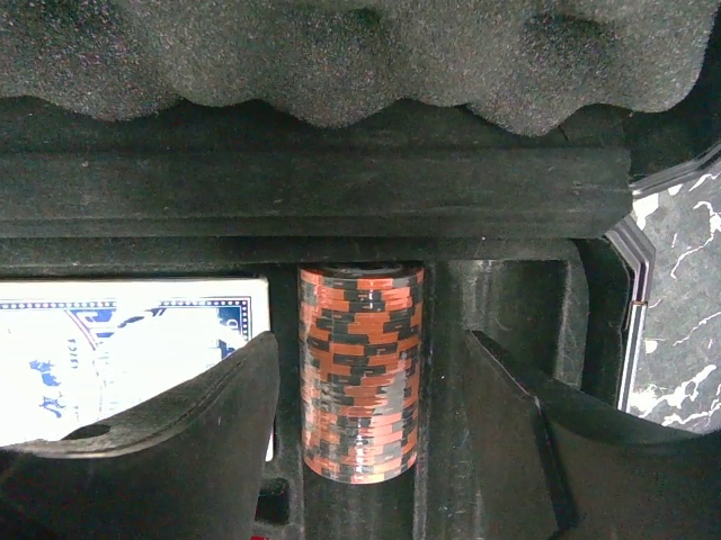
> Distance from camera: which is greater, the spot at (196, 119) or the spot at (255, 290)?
The spot at (255, 290).
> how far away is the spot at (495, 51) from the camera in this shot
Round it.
Approximately 10 centimeters.
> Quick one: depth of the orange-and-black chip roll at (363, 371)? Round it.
Approximately 14 centimeters.
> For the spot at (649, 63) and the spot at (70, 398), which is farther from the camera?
The spot at (70, 398).
